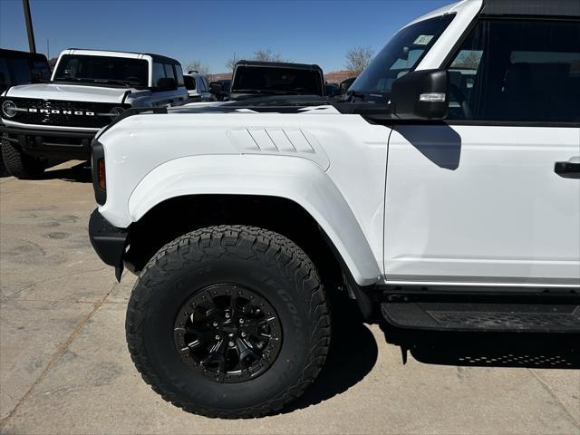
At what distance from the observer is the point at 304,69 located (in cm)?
910

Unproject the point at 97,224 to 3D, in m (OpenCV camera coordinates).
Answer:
(-0.99, 0.03, 2.52)

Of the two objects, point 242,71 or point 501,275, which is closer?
point 501,275

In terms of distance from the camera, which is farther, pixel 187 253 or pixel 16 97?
pixel 16 97

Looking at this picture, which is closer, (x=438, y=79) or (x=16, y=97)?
(x=438, y=79)

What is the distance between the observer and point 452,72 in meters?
2.46

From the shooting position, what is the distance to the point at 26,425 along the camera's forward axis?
240 centimetres

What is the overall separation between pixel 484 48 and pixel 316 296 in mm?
1488

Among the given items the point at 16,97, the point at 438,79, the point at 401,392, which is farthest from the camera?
the point at 16,97

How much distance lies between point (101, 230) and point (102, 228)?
16mm

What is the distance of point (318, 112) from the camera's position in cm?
246

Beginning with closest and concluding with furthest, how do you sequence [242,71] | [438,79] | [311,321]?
[438,79]
[311,321]
[242,71]

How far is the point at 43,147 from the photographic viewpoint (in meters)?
7.28

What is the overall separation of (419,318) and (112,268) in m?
3.05

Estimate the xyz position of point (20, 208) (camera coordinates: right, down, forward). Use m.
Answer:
(-3.47, -0.11, 6.29)

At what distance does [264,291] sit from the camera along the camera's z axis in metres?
2.29

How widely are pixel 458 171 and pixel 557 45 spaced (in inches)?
35.4

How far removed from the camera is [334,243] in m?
2.25

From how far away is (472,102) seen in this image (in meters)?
2.39

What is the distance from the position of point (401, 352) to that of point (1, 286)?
10.3 feet

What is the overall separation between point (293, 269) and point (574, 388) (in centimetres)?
185

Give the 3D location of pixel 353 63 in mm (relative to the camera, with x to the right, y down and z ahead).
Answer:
(5060, -12166, 38750)

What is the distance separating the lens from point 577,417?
2.55 meters
